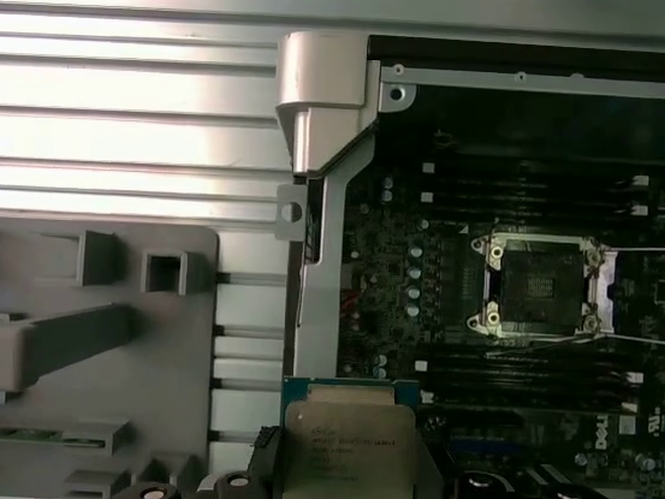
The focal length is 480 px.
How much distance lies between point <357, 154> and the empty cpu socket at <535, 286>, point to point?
20.0 centimetres
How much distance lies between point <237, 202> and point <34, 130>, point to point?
16.7 centimetres
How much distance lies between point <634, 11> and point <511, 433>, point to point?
33.1 centimetres
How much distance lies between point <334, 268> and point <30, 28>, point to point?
33.5 centimetres
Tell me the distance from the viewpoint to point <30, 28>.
36.2 centimetres
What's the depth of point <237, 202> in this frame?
36.0 centimetres
